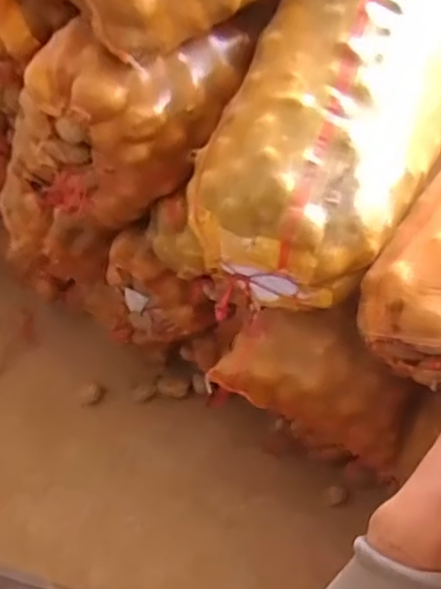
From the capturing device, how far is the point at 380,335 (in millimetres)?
887

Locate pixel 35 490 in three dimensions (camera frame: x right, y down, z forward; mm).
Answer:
(-482, 519, 1635)

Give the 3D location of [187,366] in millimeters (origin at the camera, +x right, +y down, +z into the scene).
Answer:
(-88, 205, 1734)

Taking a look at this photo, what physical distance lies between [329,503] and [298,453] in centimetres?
16.0

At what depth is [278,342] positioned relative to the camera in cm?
103.9

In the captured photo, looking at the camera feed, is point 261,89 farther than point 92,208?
No

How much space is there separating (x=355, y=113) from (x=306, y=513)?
0.950 m

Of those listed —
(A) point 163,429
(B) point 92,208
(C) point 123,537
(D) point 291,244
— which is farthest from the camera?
(A) point 163,429

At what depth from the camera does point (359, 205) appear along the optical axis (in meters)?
0.901

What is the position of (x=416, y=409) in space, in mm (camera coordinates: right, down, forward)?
(356, 205, 1064)

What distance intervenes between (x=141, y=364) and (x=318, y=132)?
1115 mm

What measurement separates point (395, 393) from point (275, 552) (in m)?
0.592

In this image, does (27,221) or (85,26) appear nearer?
(85,26)

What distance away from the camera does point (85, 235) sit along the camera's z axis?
1373mm

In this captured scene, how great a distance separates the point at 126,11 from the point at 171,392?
1.007m

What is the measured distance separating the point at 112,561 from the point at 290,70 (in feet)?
3.540

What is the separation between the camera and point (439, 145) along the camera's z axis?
1.115m

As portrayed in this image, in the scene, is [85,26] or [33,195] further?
[33,195]

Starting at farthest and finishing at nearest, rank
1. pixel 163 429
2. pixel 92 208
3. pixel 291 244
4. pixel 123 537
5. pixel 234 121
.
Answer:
pixel 163 429 → pixel 123 537 → pixel 92 208 → pixel 234 121 → pixel 291 244

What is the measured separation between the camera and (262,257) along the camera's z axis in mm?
910

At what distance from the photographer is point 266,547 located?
139.9cm

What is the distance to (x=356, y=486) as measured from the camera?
150.8 centimetres

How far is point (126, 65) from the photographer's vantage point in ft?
3.390
